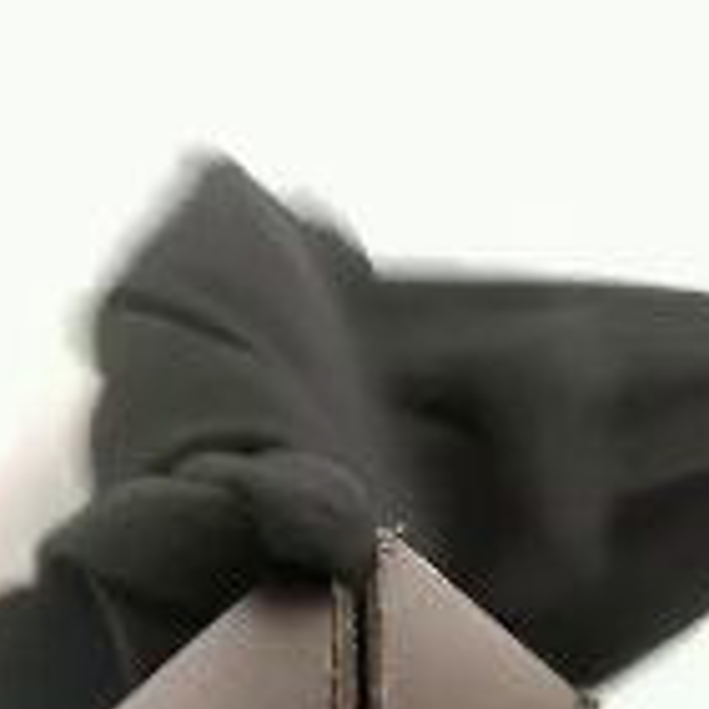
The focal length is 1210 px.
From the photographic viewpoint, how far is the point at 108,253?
42.8 cm

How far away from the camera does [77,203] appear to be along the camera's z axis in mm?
420

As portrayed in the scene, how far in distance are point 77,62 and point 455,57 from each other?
0.22 m

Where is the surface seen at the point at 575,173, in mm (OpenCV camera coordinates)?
(120, -99, 658)

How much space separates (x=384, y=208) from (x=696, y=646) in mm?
331

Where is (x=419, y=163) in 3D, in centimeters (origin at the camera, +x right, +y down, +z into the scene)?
(3.0, -8.8, 55.9)

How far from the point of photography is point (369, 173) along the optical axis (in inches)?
20.92

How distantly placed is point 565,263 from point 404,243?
0.13 meters

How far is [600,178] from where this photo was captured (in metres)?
0.68

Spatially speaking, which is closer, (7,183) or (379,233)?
(7,183)

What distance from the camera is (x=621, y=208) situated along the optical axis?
0.69m

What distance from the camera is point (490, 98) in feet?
1.98

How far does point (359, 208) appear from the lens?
526 mm

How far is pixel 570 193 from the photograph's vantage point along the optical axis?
0.65 metres

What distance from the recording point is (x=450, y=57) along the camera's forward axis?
0.58 m

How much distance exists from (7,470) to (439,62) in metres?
0.29

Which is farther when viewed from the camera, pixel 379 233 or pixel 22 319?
pixel 379 233

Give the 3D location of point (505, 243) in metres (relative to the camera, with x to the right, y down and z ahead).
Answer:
(0.075, -0.055, 0.606)

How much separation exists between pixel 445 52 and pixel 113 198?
0.21 metres

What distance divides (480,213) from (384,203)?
72 millimetres
